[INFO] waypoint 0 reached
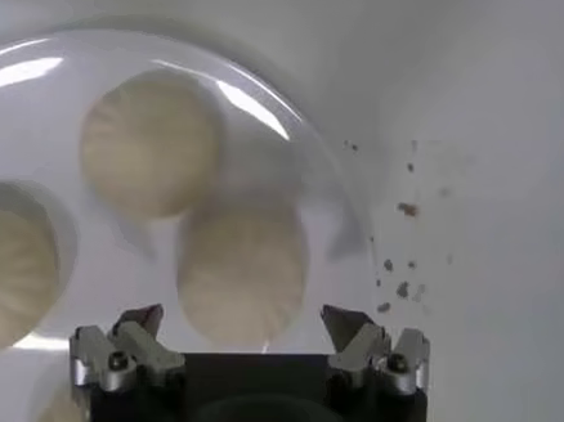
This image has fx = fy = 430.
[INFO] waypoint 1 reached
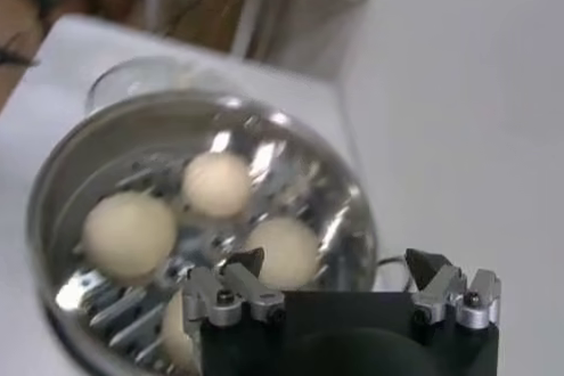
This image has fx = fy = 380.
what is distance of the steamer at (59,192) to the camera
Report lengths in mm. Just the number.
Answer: 321
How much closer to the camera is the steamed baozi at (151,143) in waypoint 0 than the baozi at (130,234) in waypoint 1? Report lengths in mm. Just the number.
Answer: 86
